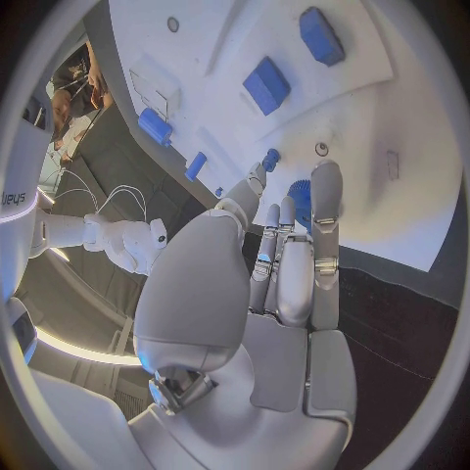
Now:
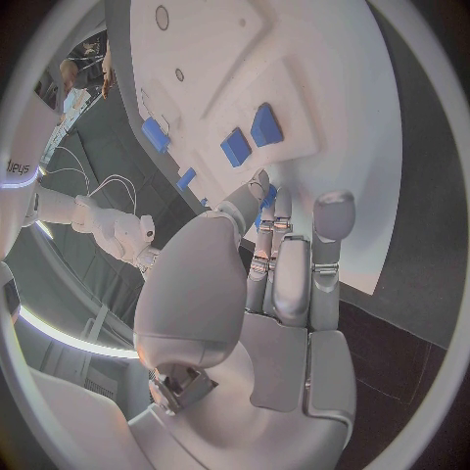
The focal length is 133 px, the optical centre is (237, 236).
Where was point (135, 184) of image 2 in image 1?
[144, 192]
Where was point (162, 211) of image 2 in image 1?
[175, 214]
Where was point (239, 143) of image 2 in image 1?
[272, 76]
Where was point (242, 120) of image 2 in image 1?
[272, 44]
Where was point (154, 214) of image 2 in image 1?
[165, 219]
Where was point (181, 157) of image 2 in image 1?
[187, 144]
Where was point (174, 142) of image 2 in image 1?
[177, 129]
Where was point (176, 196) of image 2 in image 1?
[188, 197]
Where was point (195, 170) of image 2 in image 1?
[205, 154]
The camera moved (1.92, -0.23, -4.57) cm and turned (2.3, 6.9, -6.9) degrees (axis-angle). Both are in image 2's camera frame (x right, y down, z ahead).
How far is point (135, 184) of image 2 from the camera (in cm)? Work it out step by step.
Same point in image 1: (144, 192)
Lens distortion: too large to triangulate
Estimated depth ≈ 103.4 cm
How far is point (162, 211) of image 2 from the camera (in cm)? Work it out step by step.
Same point in image 1: (175, 214)
Lens distortion: too large to triangulate
Estimated depth ≈ 116.5 cm
